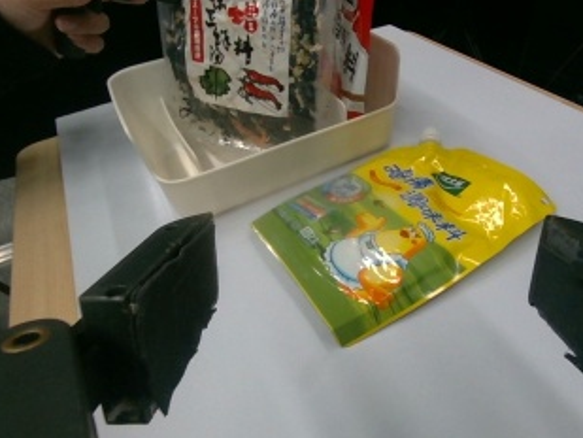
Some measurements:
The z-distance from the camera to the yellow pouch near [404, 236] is 0.282m.
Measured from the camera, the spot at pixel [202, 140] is 0.420m away.
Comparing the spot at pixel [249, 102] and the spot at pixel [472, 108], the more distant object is the spot at pixel [472, 108].
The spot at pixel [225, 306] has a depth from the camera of 0.290m.
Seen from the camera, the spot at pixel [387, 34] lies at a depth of 0.613m.
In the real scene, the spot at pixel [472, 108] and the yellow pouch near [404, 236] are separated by 0.232m, point to point.
